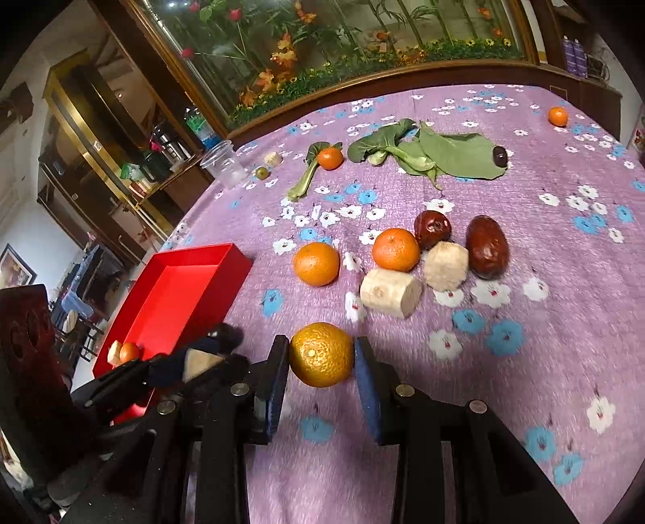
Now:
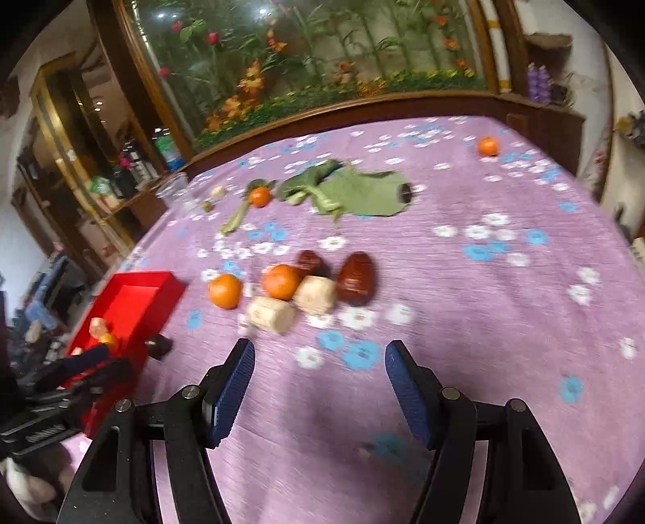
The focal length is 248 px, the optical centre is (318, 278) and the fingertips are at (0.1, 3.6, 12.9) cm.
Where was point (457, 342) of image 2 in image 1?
[588, 319]
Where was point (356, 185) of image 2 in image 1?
[443, 145]
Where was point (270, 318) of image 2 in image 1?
[400, 297]
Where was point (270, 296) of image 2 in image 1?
[384, 267]
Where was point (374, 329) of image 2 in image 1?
[513, 307]
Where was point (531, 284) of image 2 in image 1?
[630, 261]
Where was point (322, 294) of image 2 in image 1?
[459, 264]
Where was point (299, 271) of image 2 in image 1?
[413, 237]
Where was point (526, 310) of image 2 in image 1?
[631, 288]
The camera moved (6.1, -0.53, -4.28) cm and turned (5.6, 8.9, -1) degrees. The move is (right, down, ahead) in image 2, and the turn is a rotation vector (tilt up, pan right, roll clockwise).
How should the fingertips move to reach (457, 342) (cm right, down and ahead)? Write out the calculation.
In image 1: (588, 319)
Lens distortion: too large to triangulate
Estimated depth ≈ 14.8 cm
Right of the camera ≈ 9.6 cm
Down from the camera ≈ 4.4 cm
From the fingertips = (right, down, depth) − fingertips = (9.6, 4.4, 14.8) − (0.1, 3.6, 12.9) = (9.5, 0.8, 1.9) cm
Between the fingers? no
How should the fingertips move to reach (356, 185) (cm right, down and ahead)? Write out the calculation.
In image 1: (443, 145)
Lens distortion: too large to triangulate
Estimated depth ≈ 30.7 cm
Right of the camera ≈ 5.0 cm
Down from the camera ≈ -12.2 cm
From the fingertips = (right, down, depth) − fingertips = (5.0, -12.2, 30.7) − (0.1, 3.6, 12.9) = (4.9, -15.8, 17.8) cm
Between the fingers? no
